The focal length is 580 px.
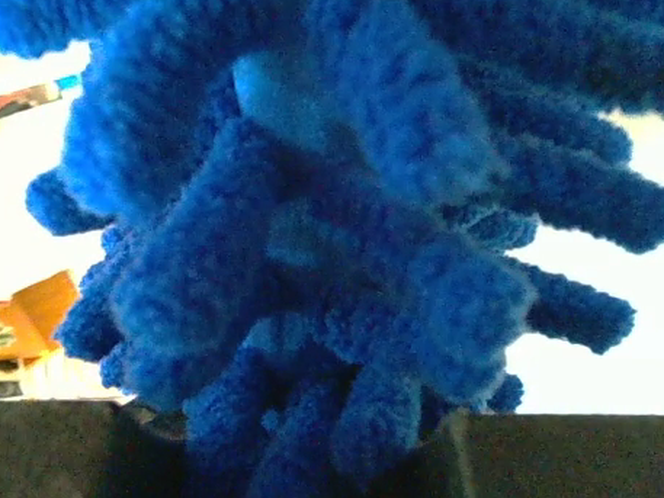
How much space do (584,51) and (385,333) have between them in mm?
45

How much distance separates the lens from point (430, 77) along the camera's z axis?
0.062m

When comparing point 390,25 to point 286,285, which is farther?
point 286,285

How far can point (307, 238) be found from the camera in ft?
0.281

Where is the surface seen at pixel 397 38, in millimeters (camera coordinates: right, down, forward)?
(7, -24, 65)

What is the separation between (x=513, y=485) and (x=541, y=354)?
0.201 metres

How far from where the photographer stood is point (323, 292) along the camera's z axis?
3.44 inches

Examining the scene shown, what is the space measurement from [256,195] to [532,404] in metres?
0.201

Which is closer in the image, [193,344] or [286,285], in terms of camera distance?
[193,344]

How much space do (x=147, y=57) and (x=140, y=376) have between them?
0.126 ft

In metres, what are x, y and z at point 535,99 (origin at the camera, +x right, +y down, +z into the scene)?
(0.031, -0.023, 0.090)

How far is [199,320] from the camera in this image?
6.0 cm

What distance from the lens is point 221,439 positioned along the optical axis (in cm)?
7.4

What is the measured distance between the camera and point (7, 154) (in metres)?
0.483

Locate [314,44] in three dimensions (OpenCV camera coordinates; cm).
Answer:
(-0.2, -2.6, 7.2)

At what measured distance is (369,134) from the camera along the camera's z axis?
2.53 inches

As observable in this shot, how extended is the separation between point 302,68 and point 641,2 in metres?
0.048

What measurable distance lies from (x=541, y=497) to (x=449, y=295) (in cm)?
3.4

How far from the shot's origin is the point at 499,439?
0.122 feet

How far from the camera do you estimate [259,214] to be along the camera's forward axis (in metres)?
0.072
